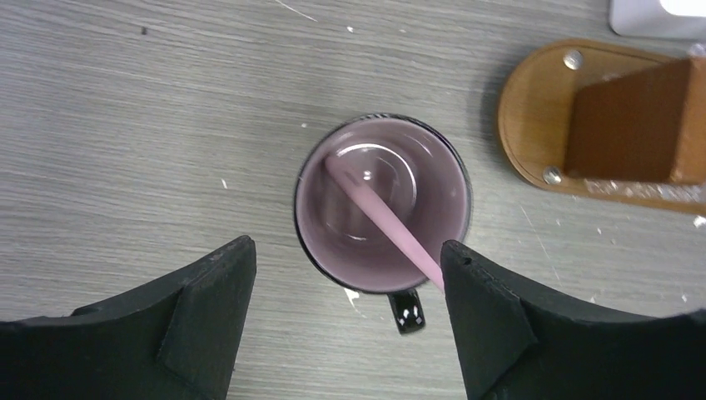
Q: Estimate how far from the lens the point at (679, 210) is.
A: I'd estimate 9.9 inches.
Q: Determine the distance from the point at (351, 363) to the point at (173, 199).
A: Straight line: 7.1 inches.
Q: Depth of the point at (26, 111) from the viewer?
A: Its depth is about 9.4 inches.
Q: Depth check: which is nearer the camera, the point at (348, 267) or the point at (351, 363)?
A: It's the point at (348, 267).
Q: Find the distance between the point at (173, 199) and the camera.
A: Its depth is about 9.9 inches.
